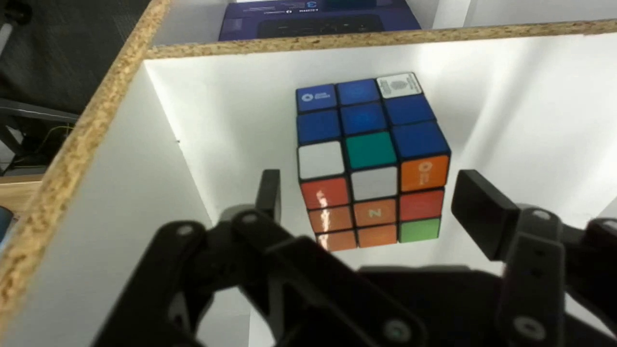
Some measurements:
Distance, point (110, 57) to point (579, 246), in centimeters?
136.8 cm
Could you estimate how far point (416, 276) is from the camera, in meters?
0.092 m
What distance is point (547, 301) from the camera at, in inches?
2.9 in
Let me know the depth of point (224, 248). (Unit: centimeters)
11.0 cm
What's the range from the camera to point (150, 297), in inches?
3.2 in
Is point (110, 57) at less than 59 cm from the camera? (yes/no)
no
